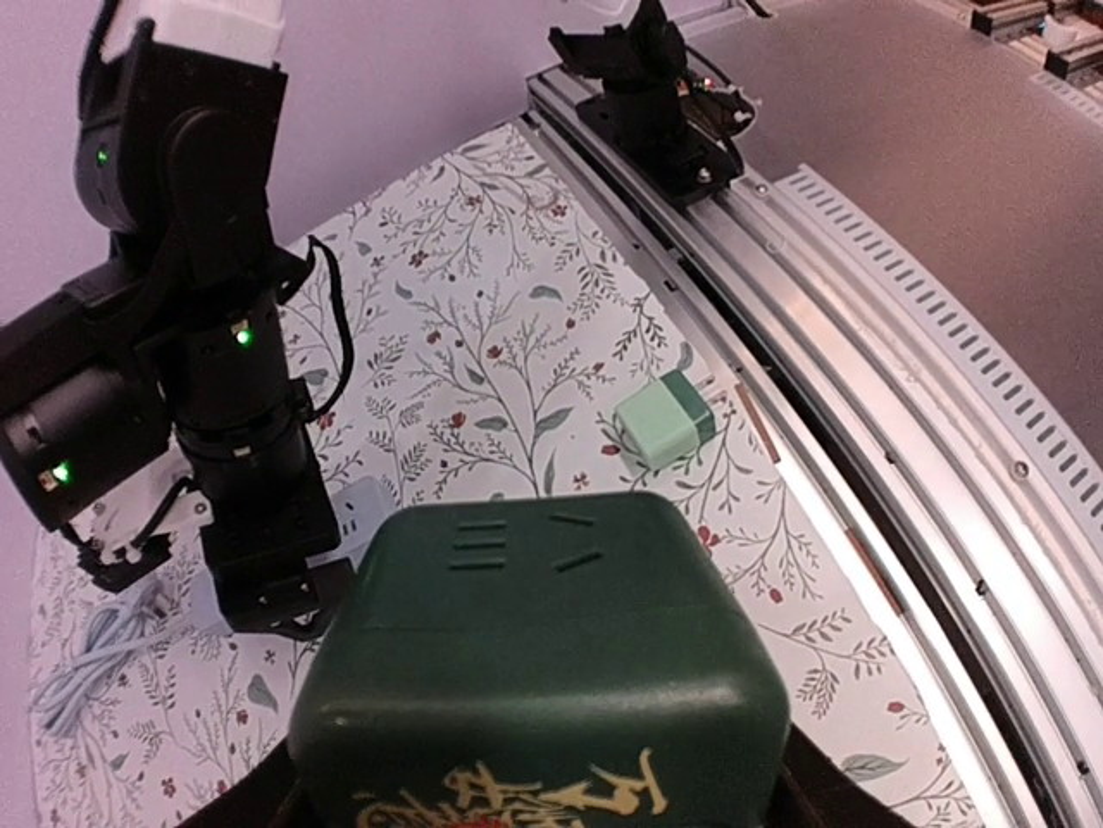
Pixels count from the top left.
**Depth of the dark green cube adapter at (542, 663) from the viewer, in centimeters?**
5.8 centimeters.

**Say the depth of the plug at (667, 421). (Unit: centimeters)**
31.6 centimeters.

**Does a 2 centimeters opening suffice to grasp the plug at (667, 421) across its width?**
No.

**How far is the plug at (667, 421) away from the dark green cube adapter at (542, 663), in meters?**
0.267 meters.

